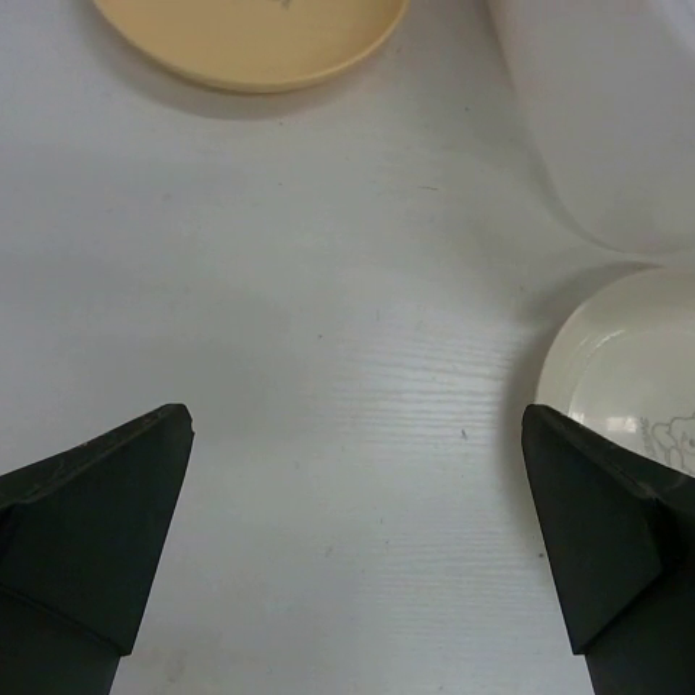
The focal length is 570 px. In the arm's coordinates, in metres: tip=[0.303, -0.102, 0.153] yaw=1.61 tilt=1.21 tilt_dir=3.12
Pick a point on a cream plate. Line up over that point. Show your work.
Cream plate: pixel (687, 391)
Where the gripper would land: (331, 475)
Offset right in the picture ≈ 0.200 m
Offset up in the picture ≈ 0.048 m
Picture right, in the arm's axes = (cos(yaw), sin(yaw)) = (cos(1.61), sin(1.61)) = (-0.039, 0.999)
Picture up, in the arm's axes = (-sin(yaw), cos(yaw)) = (-0.999, -0.039)
Move = offset right * picture right + offset up * picture up = 0.200 * (-0.039, 0.999) + 0.048 * (-0.999, -0.039) = (-0.056, 0.198) m
New position = tip + move = (0.303, -0.102) + (-0.056, 0.198) = (0.247, 0.096) m
Distance to move = sqrt((-0.056)^2 + 0.198^2) = 0.206 m
Lined up before moving (within 0.02 m)? 0.206 >= 0.02, so no
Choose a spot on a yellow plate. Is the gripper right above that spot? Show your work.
Yellow plate: pixel (252, 29)
Where the gripper would land: (331, 475)
Offset right in the picture ≈ -0.057 m
Offset up in the picture ≈ 0.263 m
Picture right, in the arm's axes = (cos(yaw), sin(yaw)) = (cos(1.61), sin(1.61)) = (-0.039, 0.999)
Picture up, in the arm's axes = (-sin(yaw), cos(yaw)) = (-0.999, -0.039)
Move = offset right * picture right + offset up * picture up = -0.057 * (-0.039, 0.999) + 0.263 * (-0.999, -0.039) = (-0.261, -0.067) m
New position = tip + move = (0.303, -0.102) + (-0.261, -0.067) = (0.042, -0.169) m
Distance to move = sqrt((-0.261)^2 + (-0.067)^2) = 0.269 m
Lined up (within 0.02 m)? 0.269 >= 0.02, so no
